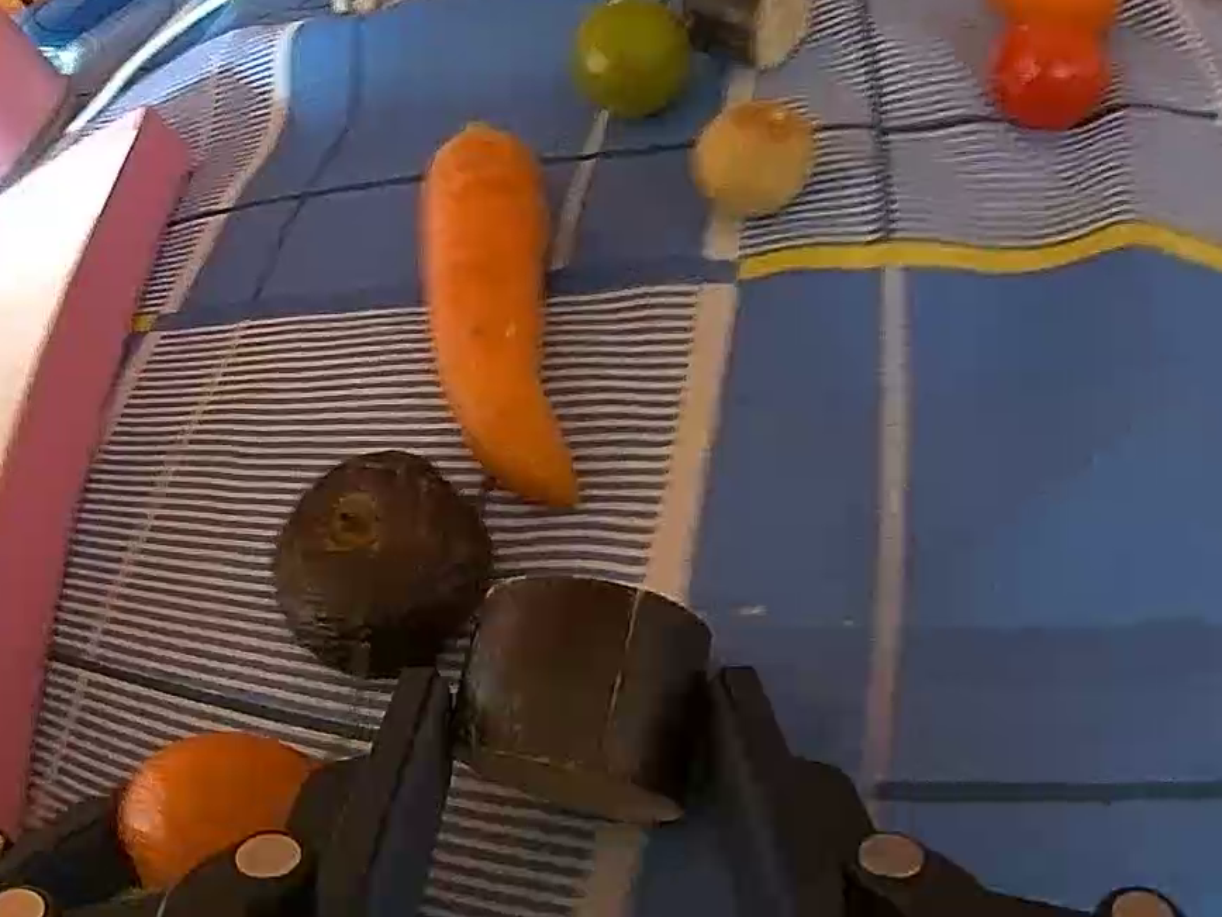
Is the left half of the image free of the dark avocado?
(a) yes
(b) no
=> b
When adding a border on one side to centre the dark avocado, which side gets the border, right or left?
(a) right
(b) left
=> b
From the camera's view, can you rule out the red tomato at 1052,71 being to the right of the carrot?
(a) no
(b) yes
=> a
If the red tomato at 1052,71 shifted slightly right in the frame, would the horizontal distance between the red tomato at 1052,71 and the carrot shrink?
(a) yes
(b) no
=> b
